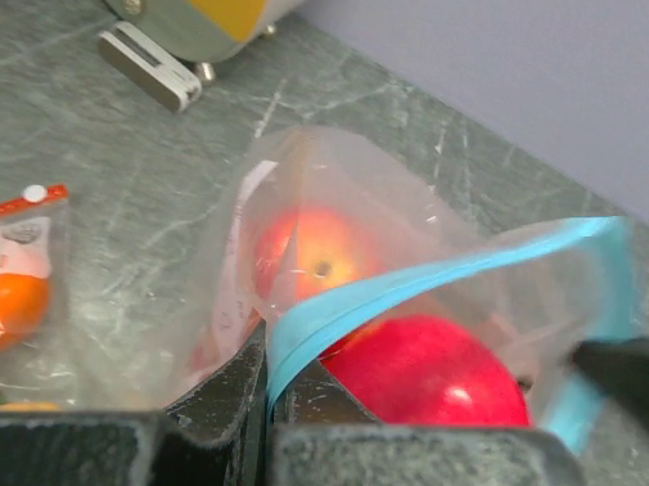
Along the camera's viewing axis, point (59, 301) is 0.39 m out.
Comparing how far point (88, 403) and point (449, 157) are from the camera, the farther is point (449, 157).
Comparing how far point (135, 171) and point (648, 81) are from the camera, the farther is point (648, 81).
